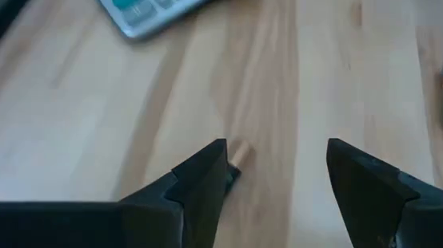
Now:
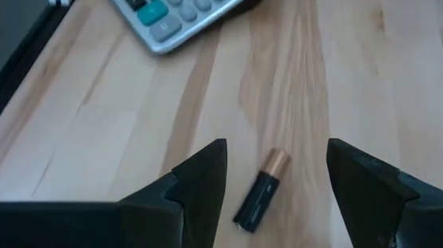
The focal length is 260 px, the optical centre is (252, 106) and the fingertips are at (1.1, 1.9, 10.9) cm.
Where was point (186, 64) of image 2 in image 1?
[159, 50]
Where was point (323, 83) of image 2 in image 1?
[295, 76]
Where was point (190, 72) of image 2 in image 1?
[161, 60]
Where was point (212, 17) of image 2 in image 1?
[188, 4]
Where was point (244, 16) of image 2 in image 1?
[222, 3]
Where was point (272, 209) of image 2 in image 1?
[233, 199]
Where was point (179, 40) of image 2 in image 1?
[152, 25]
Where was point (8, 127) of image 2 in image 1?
out of view
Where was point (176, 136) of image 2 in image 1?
[144, 127]
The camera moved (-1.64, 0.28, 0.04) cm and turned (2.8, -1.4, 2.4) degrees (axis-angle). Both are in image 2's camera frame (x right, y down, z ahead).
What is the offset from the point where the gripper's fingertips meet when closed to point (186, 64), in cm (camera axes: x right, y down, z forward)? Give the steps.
Match in image 1: (159, 50)
Lens distortion: small
Without the rotation = (159, 50) rotated by (-2.8, 1.4, -2.4) degrees = (165, 67)
Shift in x = 165 - 186 = -21 px
Pixels from centre = 165 - 252 = -87 px
Depth = (focal length * move right - pixels from centre * move ahead) / shift = (260 * (-1.64) - (-87) * 0.04) / (-21) = (-426.4 - (-3.48)) / (-21) = -422.92 / (-21) = 20.1 cm
Right of the camera = (x - centre x) * depth / focal length = (186 - 252) * 20.1 / 260 = -5.1 cm
Down from the camera = (y - centre y) * depth / focal length = (64 - 106) * 20.1 / 260 = -3.2 cm
Offset = (right, down, depth) - fingertips = (-5.1, -3.2, 20.1) - (1.1, 1.9, 10.9) = (-6.2, -5.1, 9.2) cm
Between the fingers? no
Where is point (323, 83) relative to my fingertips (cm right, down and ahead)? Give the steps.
Match in image 1: (295, 76)
Lens distortion: small
Without the rotation = (295, 76) rotated by (-2.8, 1.4, -2.4) degrees = (300, 87)
Shift in x = 300 - 323 = -23 px
Pixels from centre = 300 - 252 = 48 px
Depth = (focal length * move right - pixels from centre * move ahead) / shift = (260 * (-1.64) - 48 * 0.04) / (-23) = (-426.4 - 1.92) / (-23) = -428.32 / (-23) = 18.6 cm
Right of the camera = (x - centre x) * depth / focal length = (323 - 252) * 18.6 / 260 = 5.1 cm
Down from the camera = (y - centre y) * depth / focal length = (83 - 106) * 18.6 / 260 = -1.6 cm
Offset = (right, down, depth) - fingertips = (5.1, -1.6, 18.6) - (1.1, 1.9, 10.9) = (4.0, -3.5, 7.7) cm
Between the fingers? no
